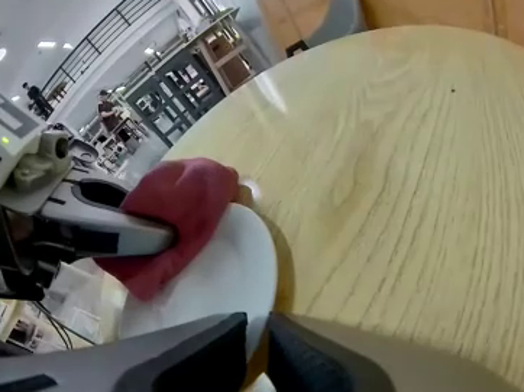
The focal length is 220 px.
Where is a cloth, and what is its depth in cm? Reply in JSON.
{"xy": [174, 217], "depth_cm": 17.3}
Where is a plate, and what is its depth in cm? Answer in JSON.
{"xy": [220, 266], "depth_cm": 14.7}
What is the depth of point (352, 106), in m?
0.20
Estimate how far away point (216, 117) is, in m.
0.41
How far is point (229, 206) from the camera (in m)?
0.18
